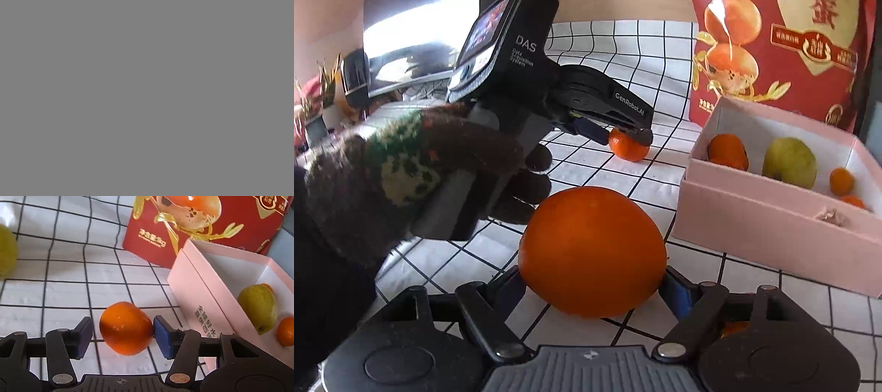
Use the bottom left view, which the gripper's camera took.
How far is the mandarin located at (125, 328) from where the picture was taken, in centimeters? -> Its depth is about 12.9 centimeters.
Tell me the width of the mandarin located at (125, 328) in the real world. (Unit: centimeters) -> About 4.1 centimeters across.
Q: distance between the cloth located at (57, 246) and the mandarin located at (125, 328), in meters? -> Approximately 0.165 meters.
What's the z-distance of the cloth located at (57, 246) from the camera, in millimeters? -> Roughly 249 millimeters.
